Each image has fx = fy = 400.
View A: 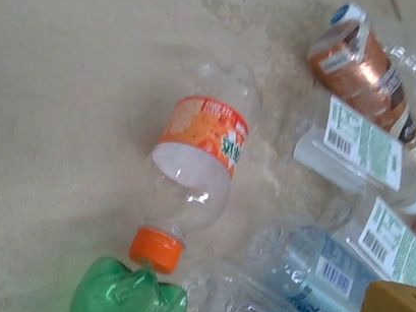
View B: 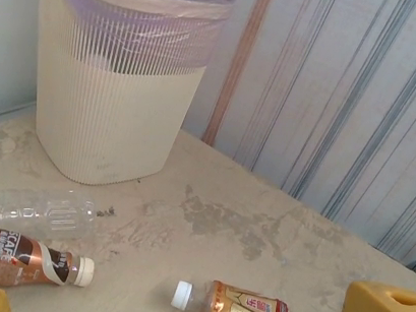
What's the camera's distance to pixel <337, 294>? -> Roughly 593mm.
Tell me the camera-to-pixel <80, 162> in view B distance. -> Maybe 575mm.
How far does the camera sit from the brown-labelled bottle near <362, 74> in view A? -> The camera is 384mm from the brown-labelled bottle near <362, 74> in view A.
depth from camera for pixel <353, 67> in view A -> About 381mm.
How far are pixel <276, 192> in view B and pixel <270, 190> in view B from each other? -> That's roughly 13mm.
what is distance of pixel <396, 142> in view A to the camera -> I'd say 393mm.
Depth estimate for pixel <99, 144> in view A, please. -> About 277mm.
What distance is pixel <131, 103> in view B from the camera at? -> Roughly 530mm from the viewpoint.
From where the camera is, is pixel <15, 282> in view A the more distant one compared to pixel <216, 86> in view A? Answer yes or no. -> No
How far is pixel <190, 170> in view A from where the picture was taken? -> Approximately 259mm.
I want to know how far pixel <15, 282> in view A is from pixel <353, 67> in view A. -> I'd say 333mm.
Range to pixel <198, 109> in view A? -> 267mm from the camera.
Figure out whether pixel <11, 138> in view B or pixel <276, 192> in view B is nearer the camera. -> The nearer one is pixel <11, 138> in view B.
